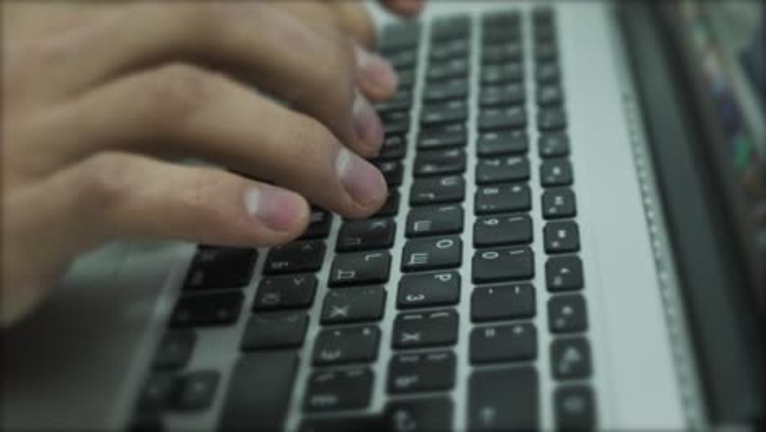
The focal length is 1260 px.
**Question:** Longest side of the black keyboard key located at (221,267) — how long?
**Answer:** Roughly 16 mm at its longest.

